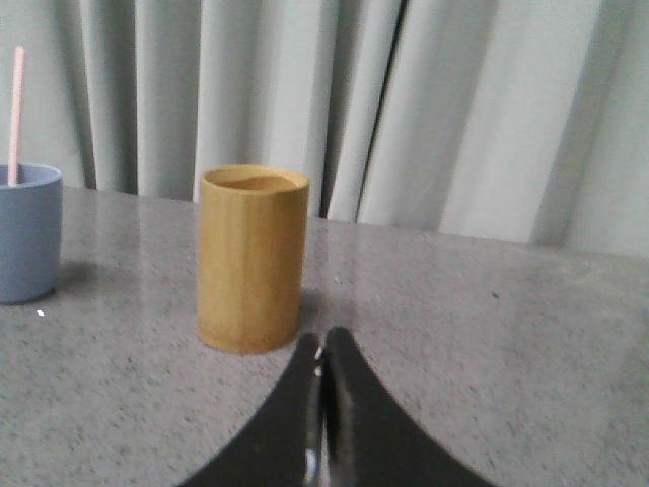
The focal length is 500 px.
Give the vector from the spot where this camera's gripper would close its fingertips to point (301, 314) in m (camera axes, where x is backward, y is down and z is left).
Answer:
(-0.317, 0.040, 0.020)

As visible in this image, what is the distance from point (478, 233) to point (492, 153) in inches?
4.52

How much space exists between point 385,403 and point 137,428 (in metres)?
0.256

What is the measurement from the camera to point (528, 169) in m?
0.655

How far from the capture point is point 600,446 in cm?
31.1

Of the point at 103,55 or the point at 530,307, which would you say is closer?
the point at 530,307

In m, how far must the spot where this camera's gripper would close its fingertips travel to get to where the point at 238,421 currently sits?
0.212

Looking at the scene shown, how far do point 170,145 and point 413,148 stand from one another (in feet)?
1.151

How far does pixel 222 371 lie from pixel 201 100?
0.441m

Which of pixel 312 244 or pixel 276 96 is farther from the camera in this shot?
pixel 276 96

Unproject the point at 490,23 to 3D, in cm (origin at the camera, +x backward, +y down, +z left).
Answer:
(-63.4, -26.2, -21.3)

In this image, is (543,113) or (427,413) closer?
(427,413)

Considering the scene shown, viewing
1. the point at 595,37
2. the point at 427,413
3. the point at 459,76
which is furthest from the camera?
the point at 459,76

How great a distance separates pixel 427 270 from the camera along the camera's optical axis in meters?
0.557

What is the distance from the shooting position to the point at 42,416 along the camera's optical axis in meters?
0.294

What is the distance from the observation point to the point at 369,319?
0.439 meters

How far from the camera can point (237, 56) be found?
67.5cm

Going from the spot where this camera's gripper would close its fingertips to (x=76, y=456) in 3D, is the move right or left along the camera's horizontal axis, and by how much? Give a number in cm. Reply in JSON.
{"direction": "left", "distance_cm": 13.4}

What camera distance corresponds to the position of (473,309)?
1.556ft

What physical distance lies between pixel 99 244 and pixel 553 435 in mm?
464

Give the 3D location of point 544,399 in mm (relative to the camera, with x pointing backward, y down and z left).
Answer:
(-353, 117, -156)

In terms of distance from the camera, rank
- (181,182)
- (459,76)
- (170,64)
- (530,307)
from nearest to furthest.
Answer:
(530,307)
(459,76)
(170,64)
(181,182)

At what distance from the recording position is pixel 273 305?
0.364 meters

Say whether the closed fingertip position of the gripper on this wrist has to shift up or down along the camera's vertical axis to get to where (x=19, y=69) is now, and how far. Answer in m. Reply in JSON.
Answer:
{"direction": "up", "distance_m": 0.171}

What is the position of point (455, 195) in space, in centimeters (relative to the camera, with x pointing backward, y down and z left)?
(-71.6, -5.2, -19.2)

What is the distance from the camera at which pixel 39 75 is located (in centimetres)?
69.4

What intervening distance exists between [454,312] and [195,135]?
465mm
